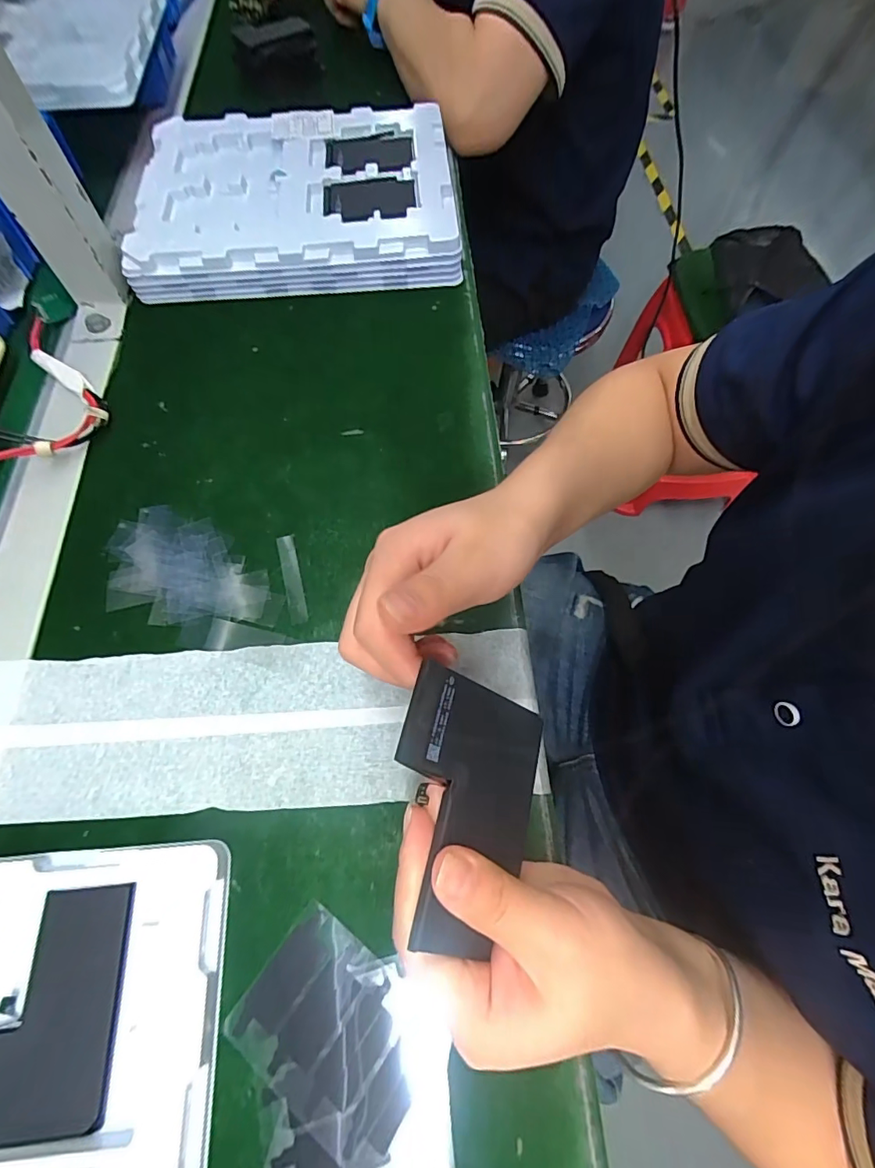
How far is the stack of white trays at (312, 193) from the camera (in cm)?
44.7
